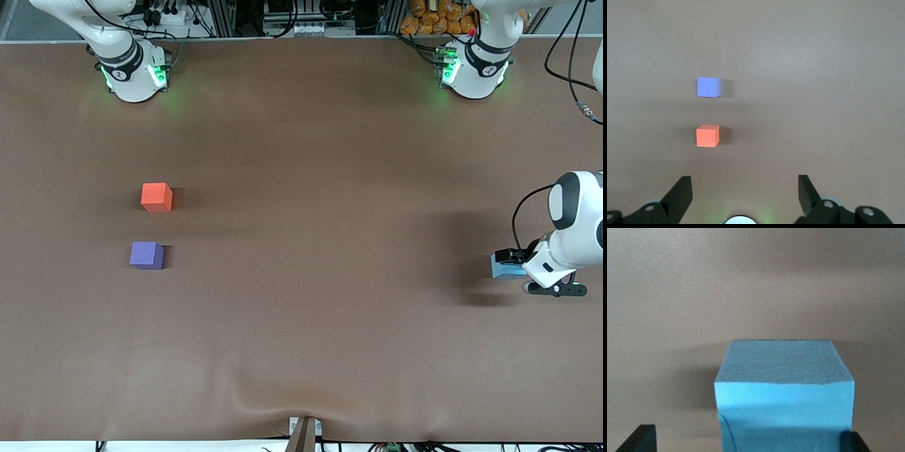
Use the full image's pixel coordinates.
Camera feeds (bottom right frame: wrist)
Report the horizontal and vertical correction that brings the gripper in line with the block at column 782, row 421. (in cm) Tell me briefly.
I'd say 1.6 cm to the right and 2.2 cm up.

Camera-to-block at column 782, row 421 range? (in cm) Tell me briefly.
14.1 cm, roughly.

